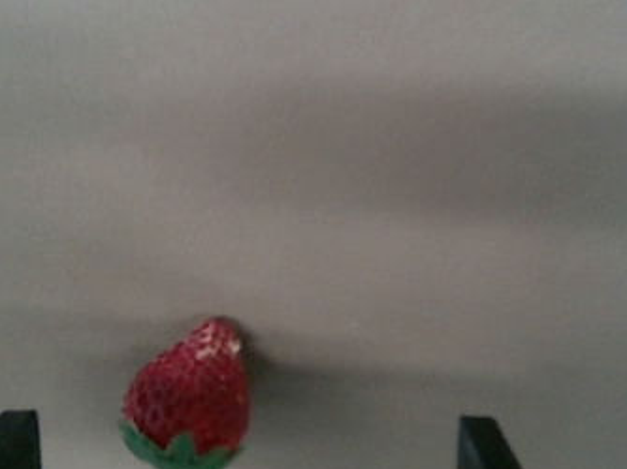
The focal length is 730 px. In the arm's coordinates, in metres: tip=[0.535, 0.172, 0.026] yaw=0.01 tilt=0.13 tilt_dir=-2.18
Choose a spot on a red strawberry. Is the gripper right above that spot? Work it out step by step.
Red strawberry: pixel (183, 422)
Going straight down, the gripper lands at: (272, 358)
Offset right in the picture ≈ -0.019 m
Offset up in the picture ≈ -0.005 m
Picture right, in the arm's axes = (cos(yaw), sin(yaw)) = (cos(0.01), sin(0.01)) = (1.000, 0.010)
Picture up, in the arm's axes = (-sin(yaw), cos(yaw)) = (-0.010, 1.000)
Move = offset right × picture right + offset up × picture up = -0.019 × (1.000, 0.010) + (-0.005) × (-0.010, 1.000) = (-0.019, -0.005) m
Goal = tip + move = (0.535, 0.172) + (-0.019, -0.005) = (0.516, 0.167) m
Distance to move = √((-0.019)² + (-0.005)²) = 0.01965 m
Lined up (within 0.02 m)? 0.01965 < 0.02, so yes
